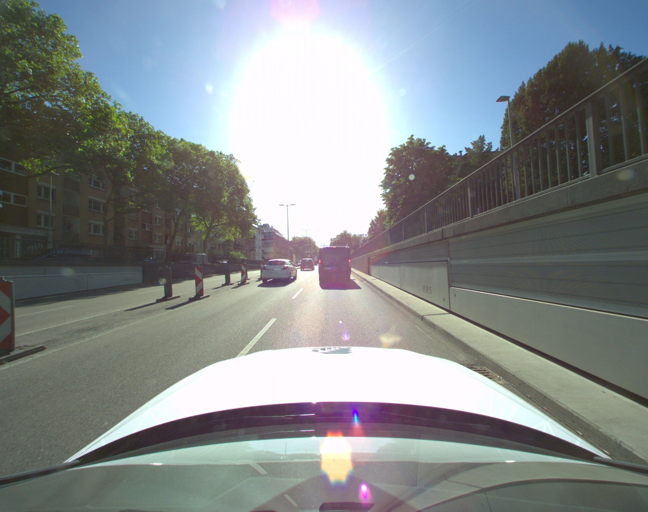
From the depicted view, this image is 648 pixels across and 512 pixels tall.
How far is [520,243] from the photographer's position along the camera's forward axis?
354 cm

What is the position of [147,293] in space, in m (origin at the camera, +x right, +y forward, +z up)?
(-8.99, 12.05, -1.92)

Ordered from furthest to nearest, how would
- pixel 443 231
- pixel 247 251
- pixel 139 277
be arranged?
pixel 247 251, pixel 139 277, pixel 443 231

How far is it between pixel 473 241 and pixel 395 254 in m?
5.75

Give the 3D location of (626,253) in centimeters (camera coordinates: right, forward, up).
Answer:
(280, 228, 1)

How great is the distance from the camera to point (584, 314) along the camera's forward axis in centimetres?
264

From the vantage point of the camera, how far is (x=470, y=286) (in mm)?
4865

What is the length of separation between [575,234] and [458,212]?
300cm

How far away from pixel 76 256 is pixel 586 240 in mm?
20143

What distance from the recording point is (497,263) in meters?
4.07

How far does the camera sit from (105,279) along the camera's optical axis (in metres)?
15.0

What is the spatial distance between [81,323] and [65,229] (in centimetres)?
3046

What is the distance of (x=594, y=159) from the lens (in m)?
2.75

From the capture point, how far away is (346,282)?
563 inches

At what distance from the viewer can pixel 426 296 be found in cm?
703

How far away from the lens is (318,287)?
12154 millimetres

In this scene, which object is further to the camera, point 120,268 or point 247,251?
point 247,251

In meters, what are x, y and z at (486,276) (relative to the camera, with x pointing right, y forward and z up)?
(2.84, 4.34, -0.39)

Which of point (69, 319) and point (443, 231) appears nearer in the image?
point (443, 231)

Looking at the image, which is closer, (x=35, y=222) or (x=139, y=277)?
(x=139, y=277)

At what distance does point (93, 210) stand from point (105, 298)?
25072 millimetres

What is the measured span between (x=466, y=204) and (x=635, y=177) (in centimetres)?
329

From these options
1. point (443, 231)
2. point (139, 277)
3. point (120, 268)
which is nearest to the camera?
point (443, 231)
